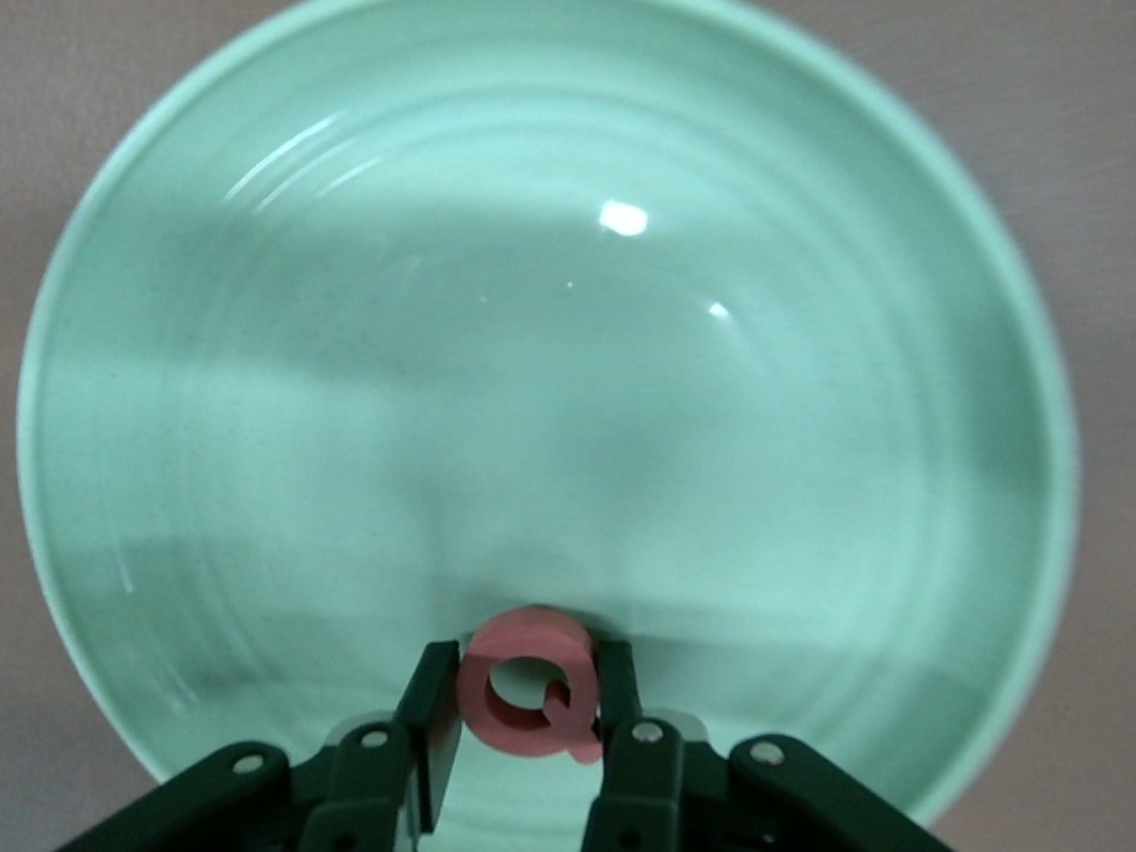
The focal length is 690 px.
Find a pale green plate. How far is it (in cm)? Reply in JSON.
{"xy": [458, 311], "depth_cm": 14.0}
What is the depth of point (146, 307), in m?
0.14
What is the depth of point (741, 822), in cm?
10.3
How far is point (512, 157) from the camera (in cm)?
13.1
